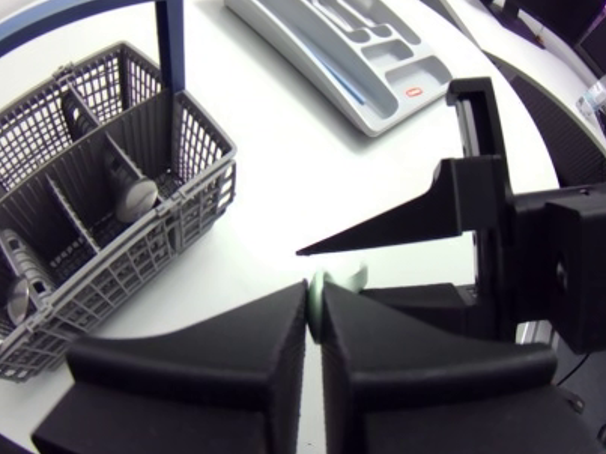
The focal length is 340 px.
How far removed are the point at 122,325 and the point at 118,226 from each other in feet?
0.28

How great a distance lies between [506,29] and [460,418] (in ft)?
4.53

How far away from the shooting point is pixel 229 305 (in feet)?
0.94

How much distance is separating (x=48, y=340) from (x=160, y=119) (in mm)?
176

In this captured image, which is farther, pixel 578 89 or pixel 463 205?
pixel 578 89

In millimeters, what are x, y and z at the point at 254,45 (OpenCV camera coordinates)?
(-71, -257, 433)

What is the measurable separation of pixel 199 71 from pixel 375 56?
0.28 meters

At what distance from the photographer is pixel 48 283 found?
17.6 centimetres

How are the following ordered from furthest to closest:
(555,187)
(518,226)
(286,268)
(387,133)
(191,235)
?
(555,187)
(387,133)
(286,268)
(191,235)
(518,226)

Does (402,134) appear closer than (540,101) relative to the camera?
Yes

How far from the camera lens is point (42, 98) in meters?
0.19

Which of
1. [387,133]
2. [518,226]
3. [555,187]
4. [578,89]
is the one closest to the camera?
[518,226]

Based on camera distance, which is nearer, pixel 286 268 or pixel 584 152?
pixel 286 268

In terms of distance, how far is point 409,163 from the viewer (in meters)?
0.43

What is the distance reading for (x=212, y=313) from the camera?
0.920 ft

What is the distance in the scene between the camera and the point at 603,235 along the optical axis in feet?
0.22

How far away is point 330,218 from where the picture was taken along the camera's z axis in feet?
1.17

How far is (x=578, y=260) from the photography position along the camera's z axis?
0.07 m

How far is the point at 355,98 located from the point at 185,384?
18.21 inches

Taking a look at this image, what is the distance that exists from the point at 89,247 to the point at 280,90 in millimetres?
319

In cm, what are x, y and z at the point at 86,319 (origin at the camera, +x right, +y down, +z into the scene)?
(-14.5, 6.4, 19.0)

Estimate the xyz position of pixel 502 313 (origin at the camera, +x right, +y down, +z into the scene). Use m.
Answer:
(0.081, 0.037, 0.119)

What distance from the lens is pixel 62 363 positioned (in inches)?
8.38
